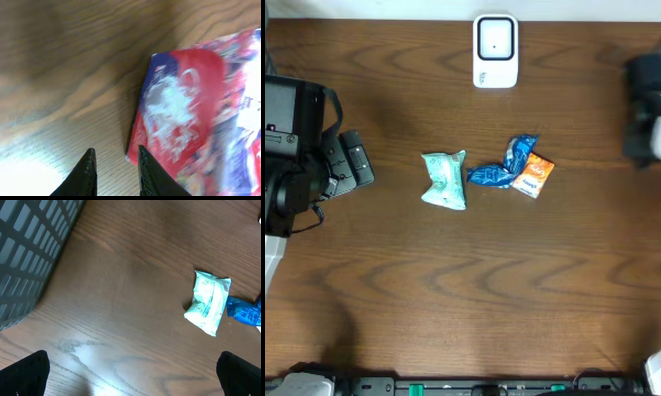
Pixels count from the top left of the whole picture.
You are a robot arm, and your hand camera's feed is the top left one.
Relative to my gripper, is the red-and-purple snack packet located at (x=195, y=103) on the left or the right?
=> right
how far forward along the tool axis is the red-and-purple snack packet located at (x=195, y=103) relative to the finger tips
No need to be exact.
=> 5 centimetres
